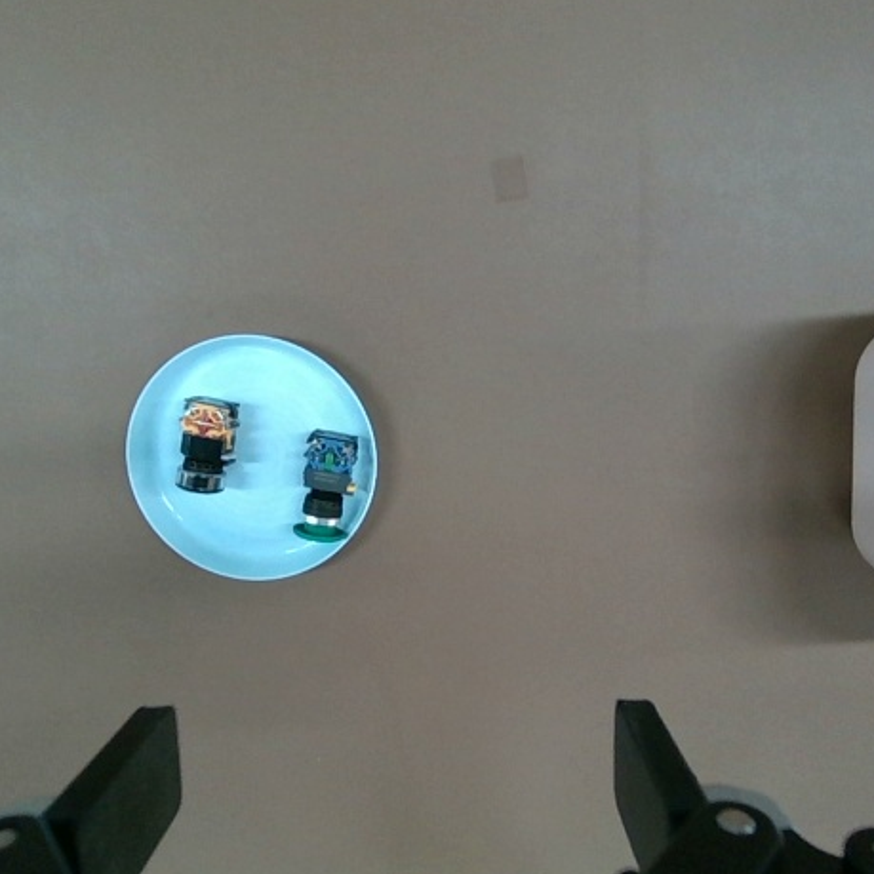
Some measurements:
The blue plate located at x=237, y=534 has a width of 184 mm.
